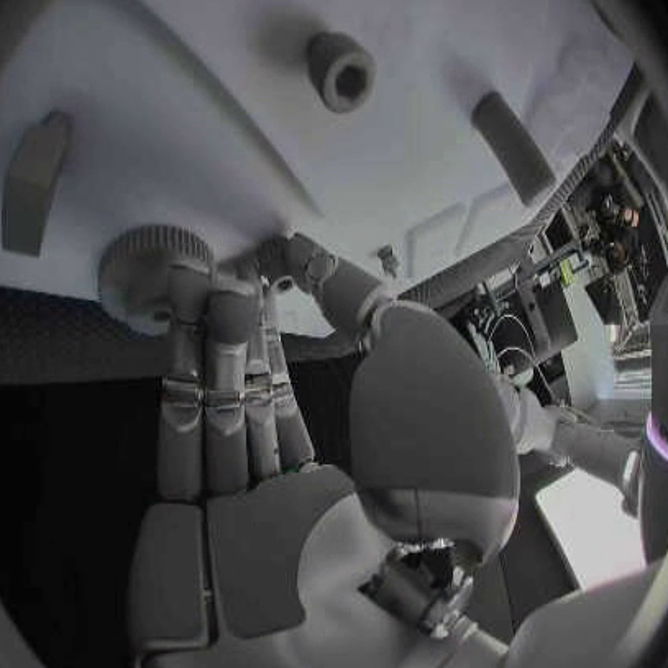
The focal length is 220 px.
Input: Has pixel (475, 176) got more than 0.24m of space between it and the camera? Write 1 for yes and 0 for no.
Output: 0
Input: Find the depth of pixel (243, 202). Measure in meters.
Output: From where the picture was taken, pixel (243, 202) is about 0.084m away.
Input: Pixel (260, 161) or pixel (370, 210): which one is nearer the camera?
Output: When pixel (260, 161) and pixel (370, 210) are compared by distance to the camera, the closer is pixel (260, 161).
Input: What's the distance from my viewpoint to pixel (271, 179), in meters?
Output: The camera sees pixel (271, 179) at a depth of 0.080m.
